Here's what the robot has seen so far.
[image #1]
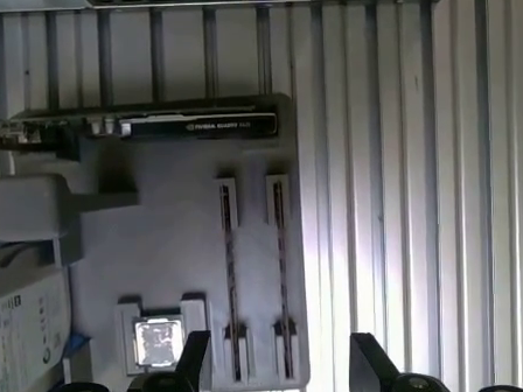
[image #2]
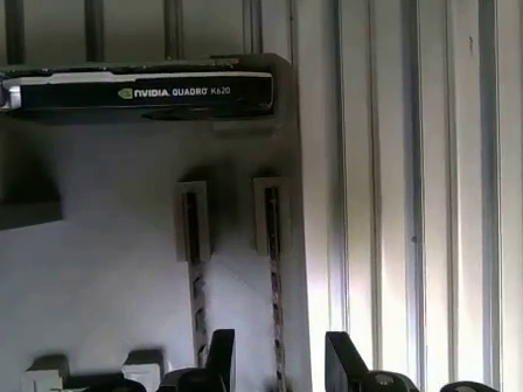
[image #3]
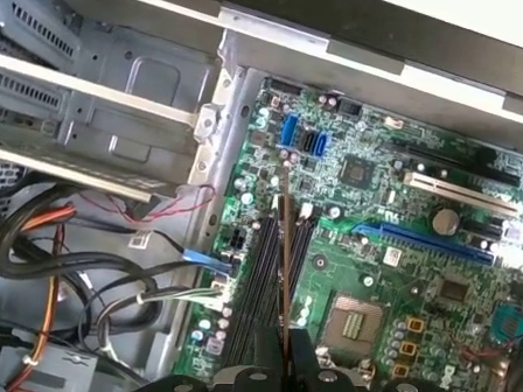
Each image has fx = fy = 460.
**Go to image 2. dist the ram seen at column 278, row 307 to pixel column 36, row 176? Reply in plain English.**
I get 0.132 m.

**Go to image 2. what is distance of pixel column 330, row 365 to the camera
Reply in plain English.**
0.143 m.

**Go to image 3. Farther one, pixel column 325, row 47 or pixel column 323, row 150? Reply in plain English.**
pixel column 323, row 150

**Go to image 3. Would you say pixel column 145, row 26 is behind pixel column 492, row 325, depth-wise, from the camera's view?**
No.

